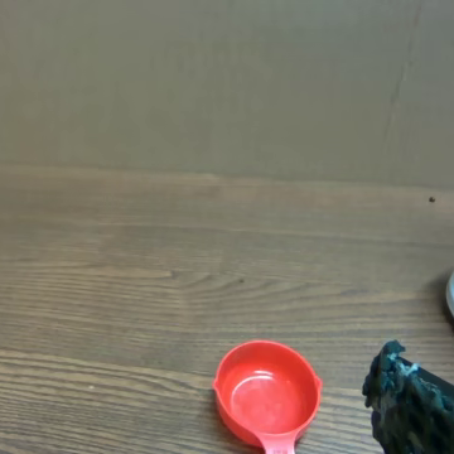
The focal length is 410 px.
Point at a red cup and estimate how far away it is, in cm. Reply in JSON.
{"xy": [267, 385], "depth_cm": 27.9}
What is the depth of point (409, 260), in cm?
42.4
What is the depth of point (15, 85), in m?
0.61
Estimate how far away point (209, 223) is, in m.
0.49
